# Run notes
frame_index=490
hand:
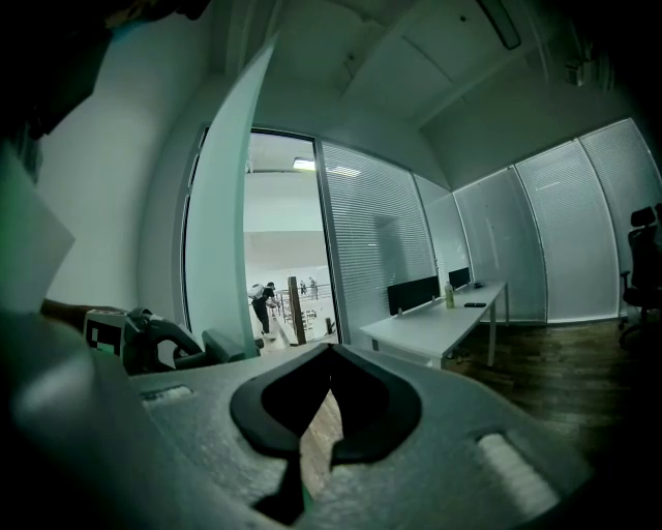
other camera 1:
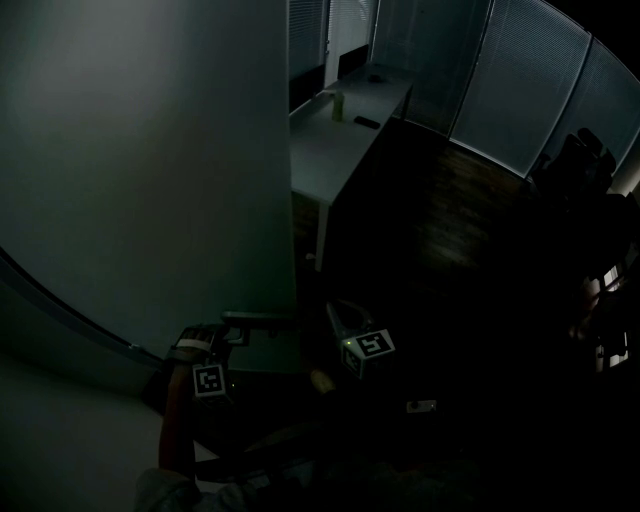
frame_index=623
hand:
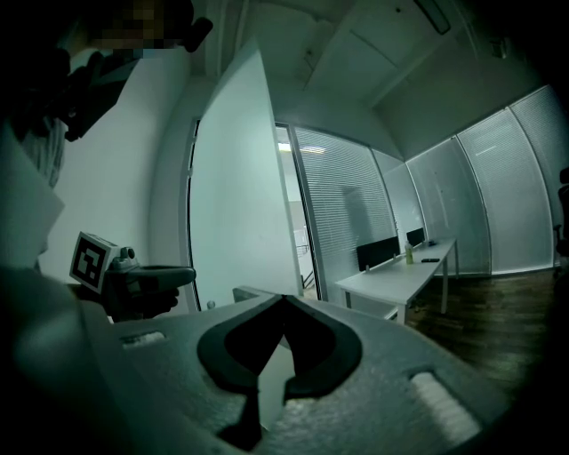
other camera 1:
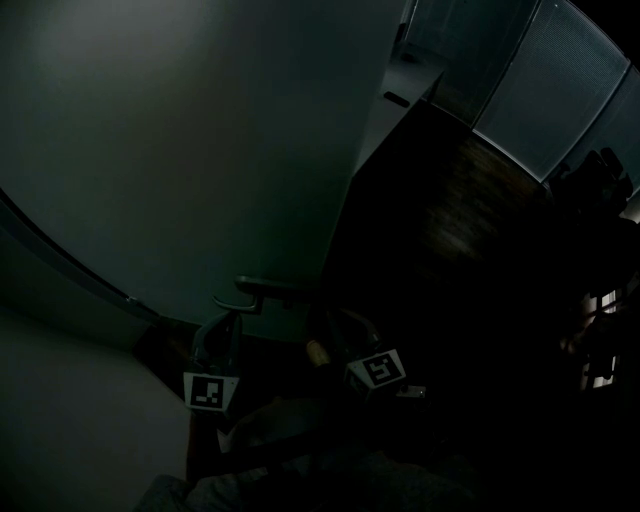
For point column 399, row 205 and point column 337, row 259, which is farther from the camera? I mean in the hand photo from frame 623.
I think point column 399, row 205.
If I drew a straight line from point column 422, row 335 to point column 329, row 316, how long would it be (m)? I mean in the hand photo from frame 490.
About 2.72 metres apart.
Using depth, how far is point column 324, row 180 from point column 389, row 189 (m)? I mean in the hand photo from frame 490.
They're about 0.72 metres apart.
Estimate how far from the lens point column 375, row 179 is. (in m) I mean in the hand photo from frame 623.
It's 1.49 metres away.
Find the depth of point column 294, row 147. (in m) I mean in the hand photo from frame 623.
It's roughly 1.16 metres from the lens.
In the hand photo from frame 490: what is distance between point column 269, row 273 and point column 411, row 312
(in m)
My estimate is 2.43 metres.
